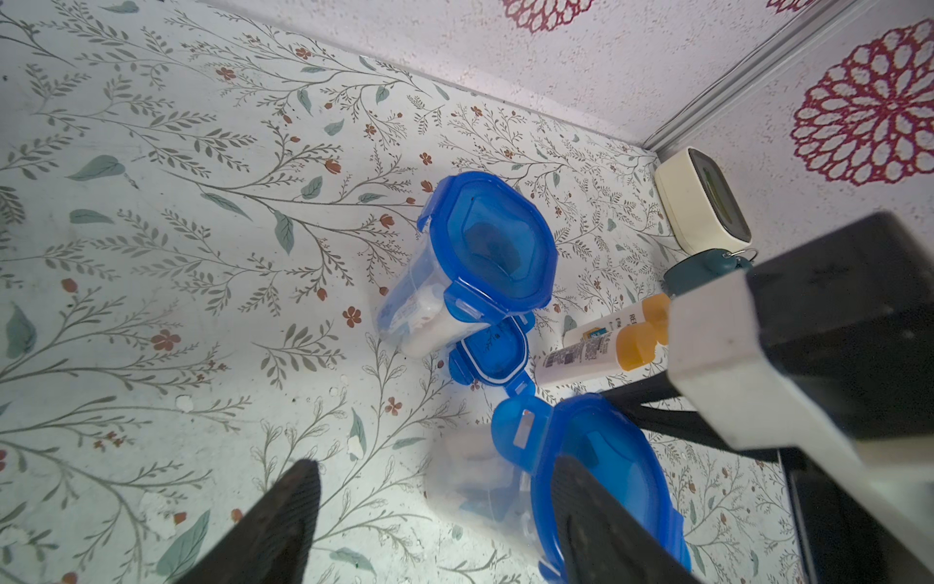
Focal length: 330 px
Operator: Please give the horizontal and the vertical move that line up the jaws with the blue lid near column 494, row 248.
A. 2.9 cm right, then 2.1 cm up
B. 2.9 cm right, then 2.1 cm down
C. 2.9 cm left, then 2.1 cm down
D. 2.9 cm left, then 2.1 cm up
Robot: A. 2.9 cm right, then 2.1 cm up
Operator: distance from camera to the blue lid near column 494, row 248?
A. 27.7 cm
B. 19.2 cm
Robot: B. 19.2 cm
